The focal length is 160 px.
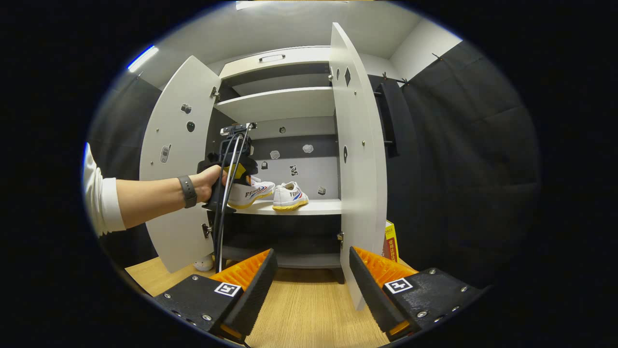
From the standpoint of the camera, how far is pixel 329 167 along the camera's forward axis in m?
0.714

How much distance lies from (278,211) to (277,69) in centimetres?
62.4

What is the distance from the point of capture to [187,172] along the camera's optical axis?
36.2 cm

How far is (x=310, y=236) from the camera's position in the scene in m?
0.644

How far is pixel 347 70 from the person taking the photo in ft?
0.748

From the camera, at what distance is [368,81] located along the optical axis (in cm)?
17.2

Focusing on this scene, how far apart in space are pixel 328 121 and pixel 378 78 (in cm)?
77.4

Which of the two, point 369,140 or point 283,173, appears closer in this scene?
point 369,140

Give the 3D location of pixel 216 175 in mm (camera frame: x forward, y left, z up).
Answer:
(257, 177, 5)

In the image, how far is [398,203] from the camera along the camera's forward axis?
0.806m

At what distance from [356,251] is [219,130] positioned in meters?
0.670

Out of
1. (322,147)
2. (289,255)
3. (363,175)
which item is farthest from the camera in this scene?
(322,147)

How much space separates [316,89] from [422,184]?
0.861 meters

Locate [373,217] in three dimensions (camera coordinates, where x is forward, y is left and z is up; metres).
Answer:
(0.172, -0.079, -0.055)

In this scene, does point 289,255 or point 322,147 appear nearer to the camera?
point 289,255

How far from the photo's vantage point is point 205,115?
1.380 ft

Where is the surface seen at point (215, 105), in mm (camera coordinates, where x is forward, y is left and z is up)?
(473, 383, 335)

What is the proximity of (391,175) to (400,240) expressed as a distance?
1.577 feet

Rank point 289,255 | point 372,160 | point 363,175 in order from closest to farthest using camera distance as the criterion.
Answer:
point 372,160 → point 363,175 → point 289,255

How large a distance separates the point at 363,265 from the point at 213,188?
0.914ft

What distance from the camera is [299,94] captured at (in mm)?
484

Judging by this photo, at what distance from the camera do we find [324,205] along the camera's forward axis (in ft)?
1.667
